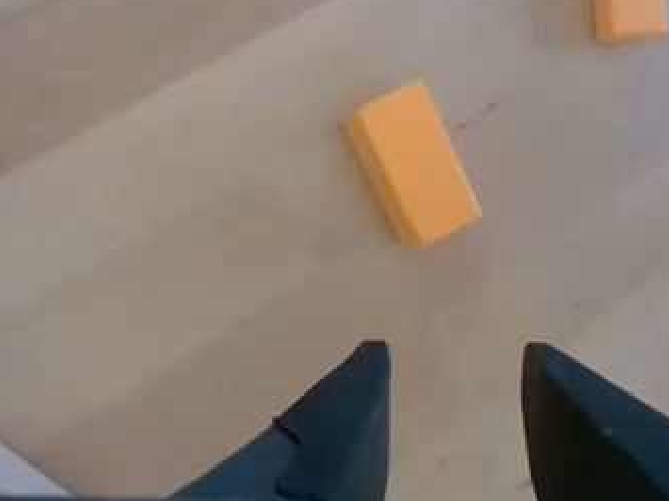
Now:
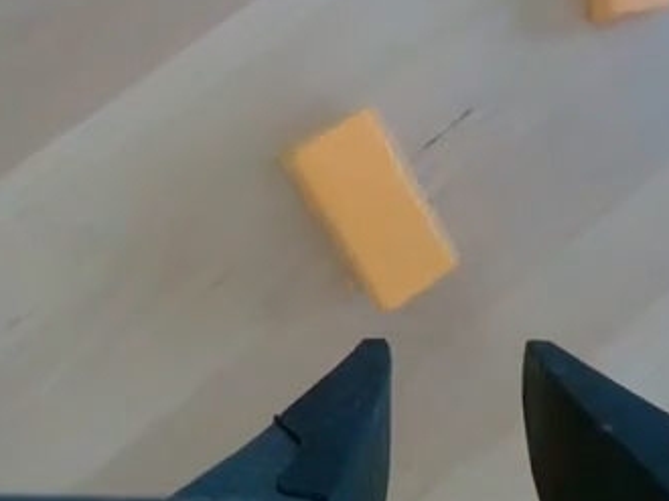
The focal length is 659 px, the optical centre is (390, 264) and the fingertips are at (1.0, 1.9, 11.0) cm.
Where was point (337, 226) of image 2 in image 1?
[387, 170]
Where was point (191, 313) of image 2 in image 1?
[256, 243]
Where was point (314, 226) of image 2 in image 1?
[364, 179]
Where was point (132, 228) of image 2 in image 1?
[217, 166]
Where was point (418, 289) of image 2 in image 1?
[450, 230]
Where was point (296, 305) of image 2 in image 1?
[343, 245]
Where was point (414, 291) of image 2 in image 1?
[446, 231]
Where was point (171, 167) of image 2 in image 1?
[254, 119]
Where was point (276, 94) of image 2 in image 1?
[344, 70]
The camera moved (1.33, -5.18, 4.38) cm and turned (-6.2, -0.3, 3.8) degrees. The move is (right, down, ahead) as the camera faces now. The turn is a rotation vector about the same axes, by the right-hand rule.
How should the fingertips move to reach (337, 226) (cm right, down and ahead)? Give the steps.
Same point in image 1: (387, 170)
Lens distortion: small
Without the rotation = (387, 170) rotated by (6.2, 0.3, -3.8) degrees = (382, 96)
Shift in y = 96 - 226 = -130 px
Pixels from centre = 96 - 264 = -168 px
Depth = (focal length × move down - pixels from centre × move ahead) / shift = (659 × (-5.18) - (-168) × 4.38) / (-130) = (-3413.62 - (-735.84)) / (-130) = -2677.78 / (-130) = 20.6 cm
Right of the camera = (x - centre x) × depth / focal length = (337 - 390) × 20.6 / 659 = -1.7 cm
Down from the camera = (y - centre y) × depth / focal length = (226 - 264) × 20.6 / 659 = -1.2 cm
From the fingertips = (right, down, depth) - fingertips = (-1.7, -1.2, 20.6) - (1.0, 1.9, 11.0) = (-2.7, -3.1, 9.6) cm
Between the fingers? no
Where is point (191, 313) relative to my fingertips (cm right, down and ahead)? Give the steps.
Same point in image 1: (256, 243)
Lens distortion: small
Without the rotation = (256, 243) rotated by (6.2, 0.3, -3.8) degrees = (255, 180)
Shift in y = 180 - 313 = -133 px
Pixels from centre = 180 - 264 = -84 px
Depth = (focal length × move down - pixels from centre × move ahead) / shift = (659 × (-5.18) - (-84) × 4.38) / (-133) = (-3413.62 - (-367.92)) / (-133) = -3045.7 / (-133) = 22.9 cm
Right of the camera = (x - centre x) × depth / focal length = (191 - 390) × 22.9 / 659 = -6.9 cm
Down from the camera = (y - centre y) × depth / focal length = (313 - 264) × 22.9 / 659 = 1.7 cm
From the fingertips = (right, down, depth) - fingertips = (-6.9, 1.7, 22.9) - (1.0, 1.9, 11.0) = (-7.9, -0.2, 11.9) cm
Between the fingers? no
